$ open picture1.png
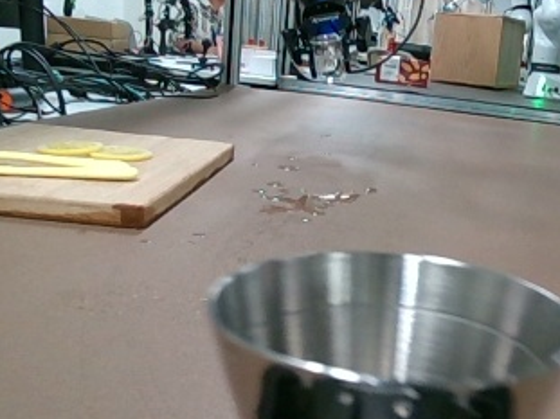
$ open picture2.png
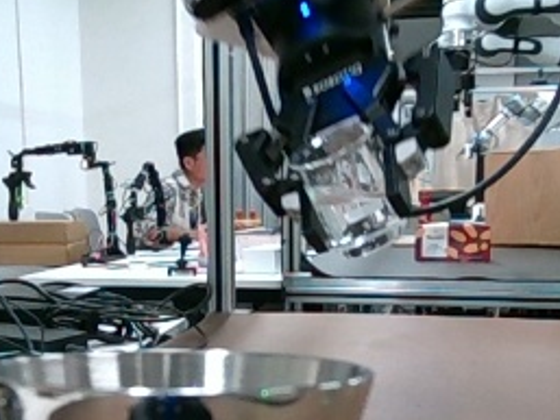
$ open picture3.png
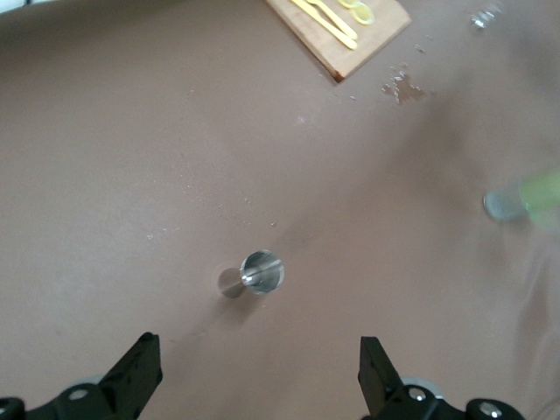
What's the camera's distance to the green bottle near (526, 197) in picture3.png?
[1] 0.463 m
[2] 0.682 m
2

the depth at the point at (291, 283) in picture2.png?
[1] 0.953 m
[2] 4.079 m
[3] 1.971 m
3

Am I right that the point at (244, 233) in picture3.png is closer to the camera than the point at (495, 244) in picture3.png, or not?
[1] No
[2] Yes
2

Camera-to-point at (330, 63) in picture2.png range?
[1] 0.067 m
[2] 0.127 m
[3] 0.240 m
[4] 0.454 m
4

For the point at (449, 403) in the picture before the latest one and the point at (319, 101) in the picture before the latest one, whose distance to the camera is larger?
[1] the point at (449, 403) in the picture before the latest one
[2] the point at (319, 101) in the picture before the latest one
1

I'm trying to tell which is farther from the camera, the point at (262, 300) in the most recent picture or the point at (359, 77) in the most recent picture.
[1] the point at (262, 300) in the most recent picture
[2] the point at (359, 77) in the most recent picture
2

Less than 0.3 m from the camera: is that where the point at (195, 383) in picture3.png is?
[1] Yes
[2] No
2

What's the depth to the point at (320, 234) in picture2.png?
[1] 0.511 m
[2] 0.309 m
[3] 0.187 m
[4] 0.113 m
1

